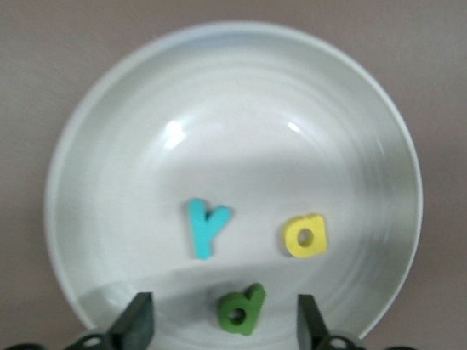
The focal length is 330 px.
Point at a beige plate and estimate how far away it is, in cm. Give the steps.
Pixel: (229, 93)
Endpoints: (68, 299), (396, 109)
Size in pixels = √((396 - 68)² + (299 - 109)²) = 379 px
True size ≈ 19.6 cm
Depth = focal length × true size / size in pixels = 330 × 19.6 / 379 = 17.1 cm
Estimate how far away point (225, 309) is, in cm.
19.3
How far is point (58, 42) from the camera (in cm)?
16.9
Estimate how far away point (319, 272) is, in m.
0.205
